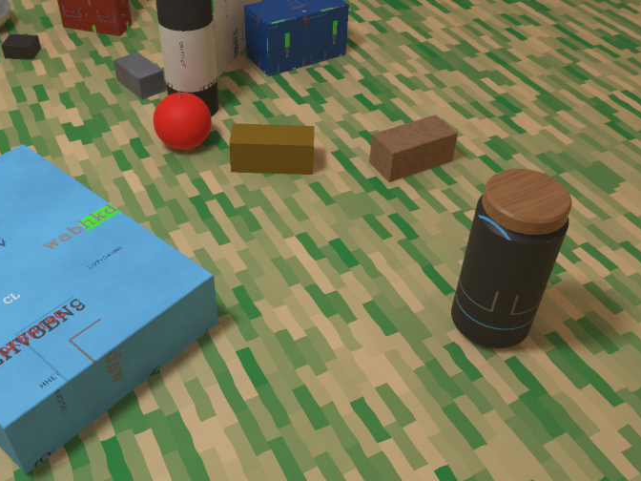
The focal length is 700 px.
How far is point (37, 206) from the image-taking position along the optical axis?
622 millimetres

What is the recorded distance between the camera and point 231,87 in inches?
35.30

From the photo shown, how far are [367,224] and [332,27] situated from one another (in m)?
0.342

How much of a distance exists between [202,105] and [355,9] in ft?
1.344

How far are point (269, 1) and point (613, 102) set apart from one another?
46.1 cm

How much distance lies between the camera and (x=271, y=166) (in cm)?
76.2

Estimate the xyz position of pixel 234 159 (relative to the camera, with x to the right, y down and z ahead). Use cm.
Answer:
(-9.3, -8.7, 75.6)

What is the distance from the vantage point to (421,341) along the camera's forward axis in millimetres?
605

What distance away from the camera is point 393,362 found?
587 mm

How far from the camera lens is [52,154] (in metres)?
0.780

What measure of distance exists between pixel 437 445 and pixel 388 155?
0.325m

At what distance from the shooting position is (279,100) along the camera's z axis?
87.7 centimetres

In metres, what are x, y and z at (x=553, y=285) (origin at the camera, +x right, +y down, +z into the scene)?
(0.217, 0.042, 0.659)

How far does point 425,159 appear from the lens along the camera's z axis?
770 mm

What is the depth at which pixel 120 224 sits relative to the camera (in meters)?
0.609

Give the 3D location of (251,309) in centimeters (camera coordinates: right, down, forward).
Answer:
(-6.1, 6.1, 62.3)

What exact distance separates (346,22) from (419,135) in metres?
0.257

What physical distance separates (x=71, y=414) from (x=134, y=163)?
33.9 cm
